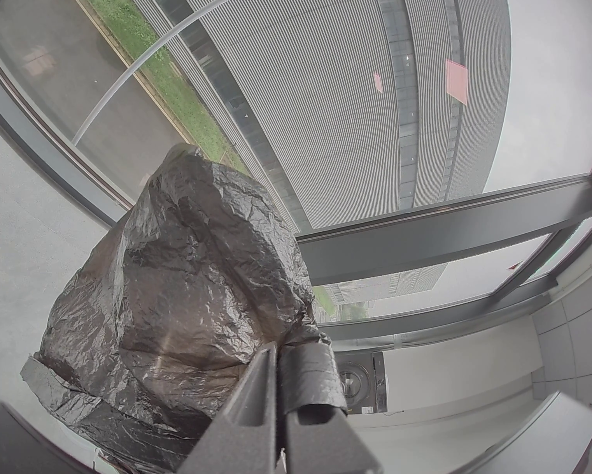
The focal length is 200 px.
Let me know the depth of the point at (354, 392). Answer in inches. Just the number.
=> 59.7
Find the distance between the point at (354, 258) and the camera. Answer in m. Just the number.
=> 0.591
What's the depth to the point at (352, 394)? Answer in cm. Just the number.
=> 150.8
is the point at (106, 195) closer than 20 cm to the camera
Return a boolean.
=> false
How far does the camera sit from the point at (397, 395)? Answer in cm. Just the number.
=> 144.2
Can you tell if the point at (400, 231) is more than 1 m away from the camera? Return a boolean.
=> false
